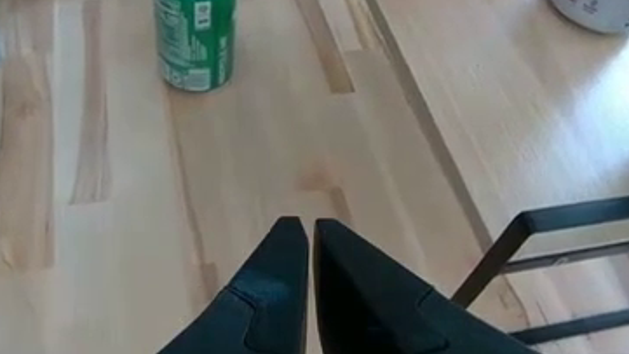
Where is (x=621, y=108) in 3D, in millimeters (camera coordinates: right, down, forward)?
(175, -39, 338)

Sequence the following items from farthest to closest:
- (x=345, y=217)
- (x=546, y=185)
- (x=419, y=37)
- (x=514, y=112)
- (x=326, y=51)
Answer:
(x=326, y=51) > (x=345, y=217) > (x=419, y=37) > (x=514, y=112) > (x=546, y=185)

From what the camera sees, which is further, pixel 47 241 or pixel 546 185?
pixel 47 241

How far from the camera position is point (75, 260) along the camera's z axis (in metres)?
0.39

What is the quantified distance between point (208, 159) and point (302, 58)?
0.15 m

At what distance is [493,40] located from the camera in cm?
35.8

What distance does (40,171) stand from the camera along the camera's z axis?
420 mm

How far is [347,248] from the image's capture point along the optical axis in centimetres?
9.1

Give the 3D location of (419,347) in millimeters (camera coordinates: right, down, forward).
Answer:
(11, 18, 63)

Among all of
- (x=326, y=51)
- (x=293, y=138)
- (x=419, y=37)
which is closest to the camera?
(x=419, y=37)

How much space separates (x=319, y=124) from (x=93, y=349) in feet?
0.82

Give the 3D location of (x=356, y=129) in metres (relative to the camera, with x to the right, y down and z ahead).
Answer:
(0.035, -0.041, 0.491)

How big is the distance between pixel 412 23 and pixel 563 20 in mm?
104

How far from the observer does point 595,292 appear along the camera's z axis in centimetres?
43.7

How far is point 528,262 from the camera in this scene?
27.2cm

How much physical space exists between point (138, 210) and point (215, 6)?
0.16 m

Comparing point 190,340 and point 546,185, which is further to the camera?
point 546,185

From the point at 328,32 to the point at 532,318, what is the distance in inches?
12.32

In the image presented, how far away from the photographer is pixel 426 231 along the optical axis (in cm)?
44.5

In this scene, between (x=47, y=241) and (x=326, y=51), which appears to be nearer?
(x=47, y=241)

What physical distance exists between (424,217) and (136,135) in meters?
0.24

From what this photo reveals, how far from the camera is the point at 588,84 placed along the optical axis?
0.35 m

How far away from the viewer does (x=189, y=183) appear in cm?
43.5
